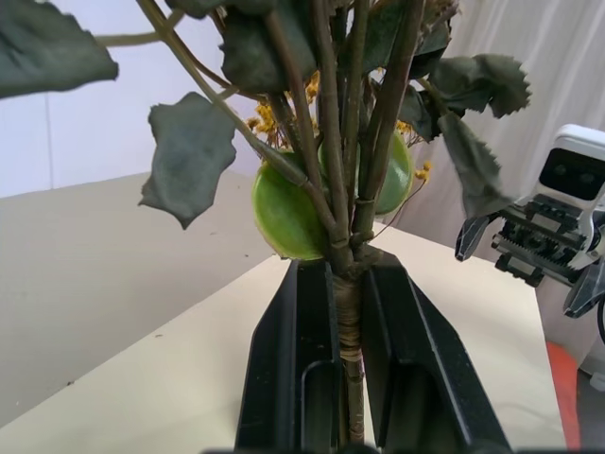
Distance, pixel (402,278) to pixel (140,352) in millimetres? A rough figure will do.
Approximately 336 mm.
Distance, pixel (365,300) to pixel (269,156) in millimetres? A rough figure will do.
Approximately 40 mm.
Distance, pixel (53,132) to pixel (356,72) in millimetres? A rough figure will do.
Approximately 714 mm.
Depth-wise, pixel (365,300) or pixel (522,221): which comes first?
Pixel (365,300).
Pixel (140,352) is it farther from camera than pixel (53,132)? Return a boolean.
False
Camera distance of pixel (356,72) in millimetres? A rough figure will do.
Approximately 78 mm.
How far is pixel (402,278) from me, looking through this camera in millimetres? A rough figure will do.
Approximately 81 mm.
